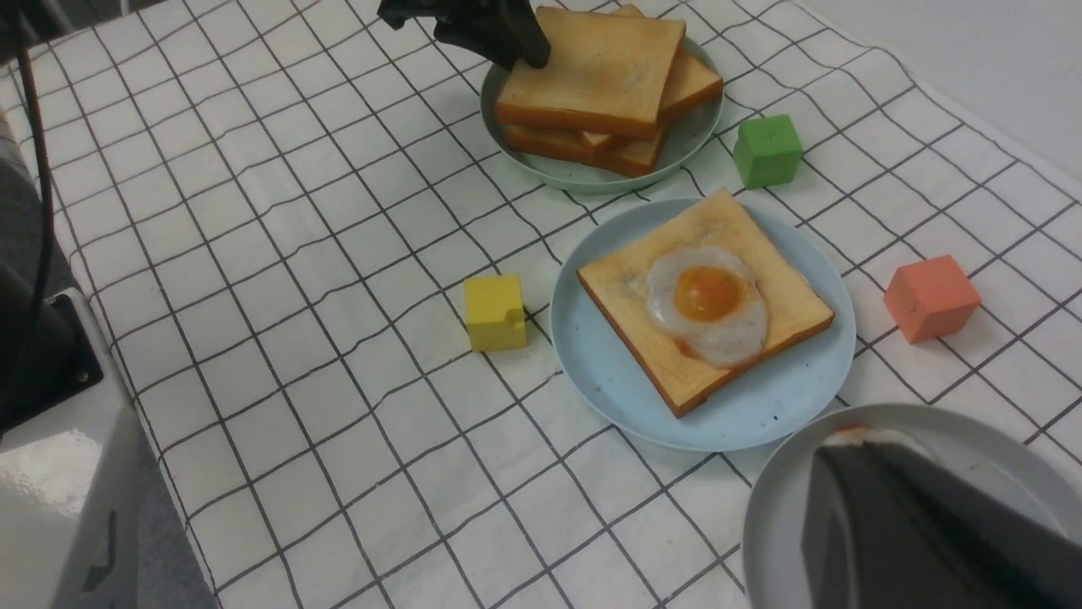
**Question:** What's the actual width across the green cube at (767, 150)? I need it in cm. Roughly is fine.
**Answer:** 5 cm.

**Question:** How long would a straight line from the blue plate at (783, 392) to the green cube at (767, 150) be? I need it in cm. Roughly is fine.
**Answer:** 17 cm.

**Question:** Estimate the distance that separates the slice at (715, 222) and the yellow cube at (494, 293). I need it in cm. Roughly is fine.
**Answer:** 15 cm.

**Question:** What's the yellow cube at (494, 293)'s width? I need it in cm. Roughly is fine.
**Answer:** 4 cm.

